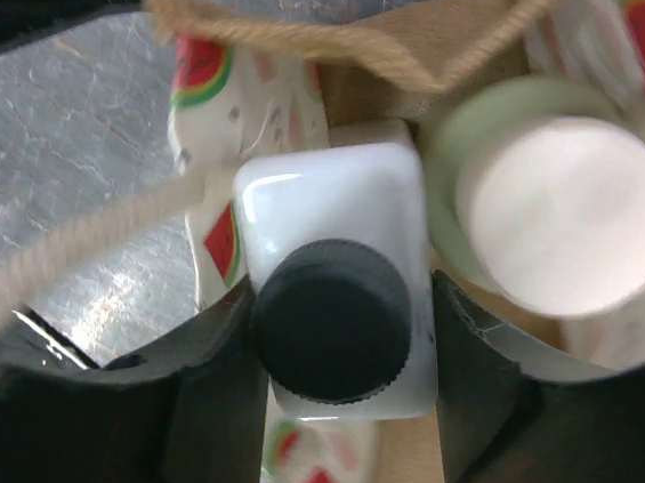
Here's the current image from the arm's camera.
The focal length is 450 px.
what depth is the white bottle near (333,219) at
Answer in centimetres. The white bottle near (333,219) sits about 10.8 centimetres away.
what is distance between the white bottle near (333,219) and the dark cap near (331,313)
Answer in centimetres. Best guess: 2.5 centimetres.
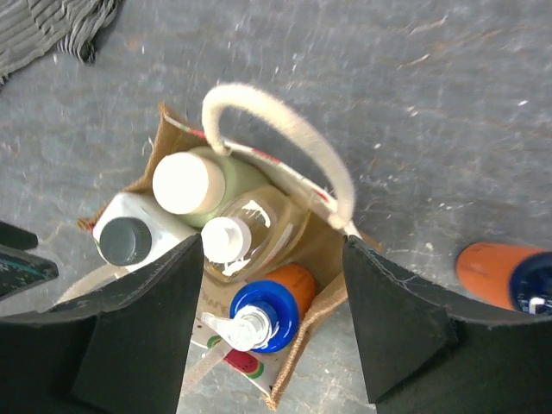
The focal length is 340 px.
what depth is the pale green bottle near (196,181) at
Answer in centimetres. The pale green bottle near (196,181) sits about 25.1 centimetres away.
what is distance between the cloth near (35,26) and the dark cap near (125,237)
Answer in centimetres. Best guess: 43.5 centimetres.
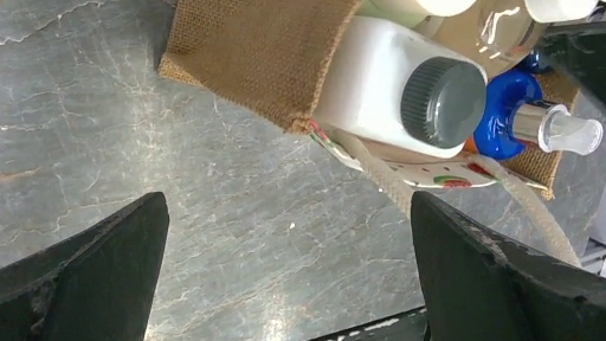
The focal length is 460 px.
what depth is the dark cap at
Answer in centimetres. The dark cap sits about 17.2 centimetres away.
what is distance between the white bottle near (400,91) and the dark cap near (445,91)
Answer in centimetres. Best guess: 1.7 centimetres.
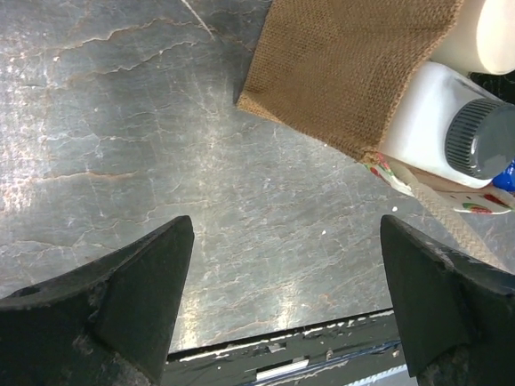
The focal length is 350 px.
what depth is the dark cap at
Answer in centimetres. The dark cap sits about 14.9 centimetres away.
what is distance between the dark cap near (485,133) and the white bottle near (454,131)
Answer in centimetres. Best guess: 1.2 centimetres.
